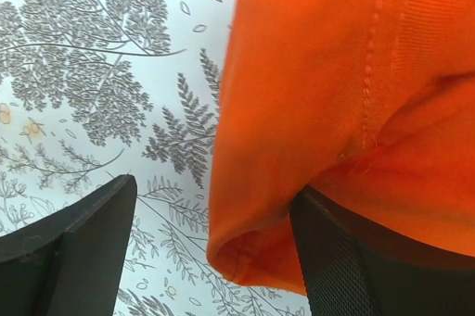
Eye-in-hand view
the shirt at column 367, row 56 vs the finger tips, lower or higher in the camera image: Higher.
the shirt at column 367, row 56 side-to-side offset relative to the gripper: Right by 52 mm.
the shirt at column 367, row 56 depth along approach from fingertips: 15 mm.
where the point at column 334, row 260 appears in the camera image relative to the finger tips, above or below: Below.
